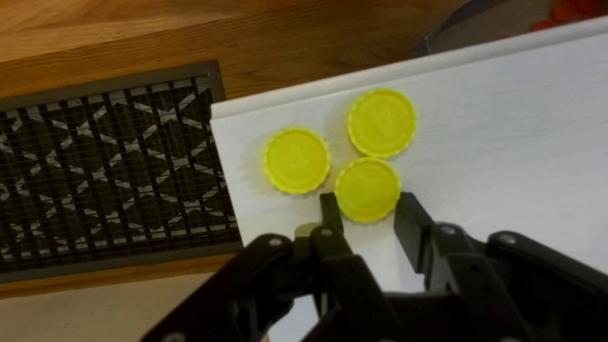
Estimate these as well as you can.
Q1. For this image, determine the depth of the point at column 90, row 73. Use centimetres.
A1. It's 79.9cm away.

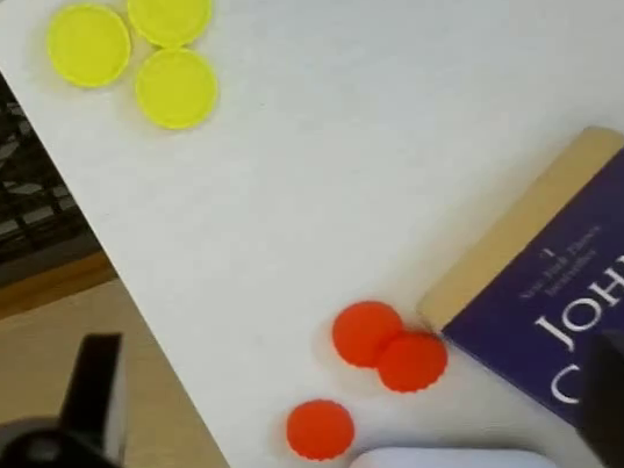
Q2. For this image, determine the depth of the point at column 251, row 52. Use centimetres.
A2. It's 33.3cm away.

